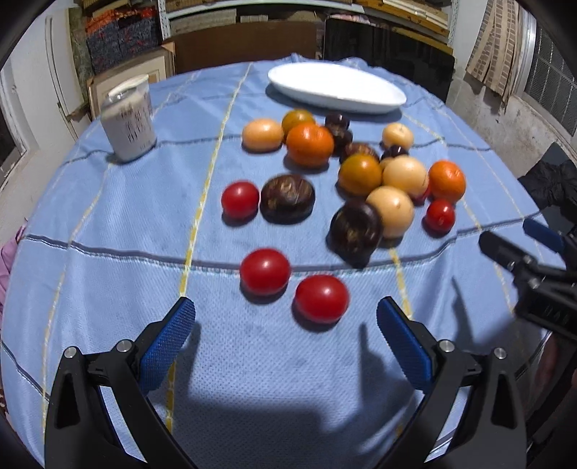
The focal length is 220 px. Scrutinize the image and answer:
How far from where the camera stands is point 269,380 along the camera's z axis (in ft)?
0.36

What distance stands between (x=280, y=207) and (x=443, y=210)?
144 millimetres

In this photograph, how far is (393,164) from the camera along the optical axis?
0.523ft

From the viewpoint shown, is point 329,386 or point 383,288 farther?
point 383,288

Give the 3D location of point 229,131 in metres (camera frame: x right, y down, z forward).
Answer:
(-0.071, -0.136, 0.254)

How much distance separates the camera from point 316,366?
11.6cm

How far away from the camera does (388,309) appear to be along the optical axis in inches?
3.69

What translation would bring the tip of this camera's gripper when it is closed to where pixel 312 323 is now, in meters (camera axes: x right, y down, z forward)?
(0.017, 0.019, 0.001)

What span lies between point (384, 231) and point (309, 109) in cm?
24.3

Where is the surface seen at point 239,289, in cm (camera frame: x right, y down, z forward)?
(-3.1, 3.5, 14.4)

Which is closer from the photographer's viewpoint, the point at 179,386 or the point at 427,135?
the point at 179,386

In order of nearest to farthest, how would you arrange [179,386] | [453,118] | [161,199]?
[179,386]
[161,199]
[453,118]

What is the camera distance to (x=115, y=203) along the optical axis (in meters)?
0.19

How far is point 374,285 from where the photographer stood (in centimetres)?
14.6

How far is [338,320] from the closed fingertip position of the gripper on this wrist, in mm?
39

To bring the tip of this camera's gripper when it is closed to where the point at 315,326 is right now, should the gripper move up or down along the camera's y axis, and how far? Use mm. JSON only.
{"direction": "down", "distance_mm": 21}

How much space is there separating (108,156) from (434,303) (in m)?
0.42

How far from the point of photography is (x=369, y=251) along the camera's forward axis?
14.3 cm

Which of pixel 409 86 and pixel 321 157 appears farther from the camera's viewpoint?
pixel 409 86

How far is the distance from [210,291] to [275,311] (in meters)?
0.05

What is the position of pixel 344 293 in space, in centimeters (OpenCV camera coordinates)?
(3.4, 3.2, 12.1)

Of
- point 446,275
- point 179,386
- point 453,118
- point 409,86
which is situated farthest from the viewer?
point 409,86

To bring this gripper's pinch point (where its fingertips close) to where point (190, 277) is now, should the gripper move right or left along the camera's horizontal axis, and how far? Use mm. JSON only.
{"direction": "left", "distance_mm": 67}

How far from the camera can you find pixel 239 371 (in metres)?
0.11

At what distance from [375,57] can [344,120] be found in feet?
8.61

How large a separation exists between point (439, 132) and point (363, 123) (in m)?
0.13

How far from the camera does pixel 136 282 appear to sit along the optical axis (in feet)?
0.46
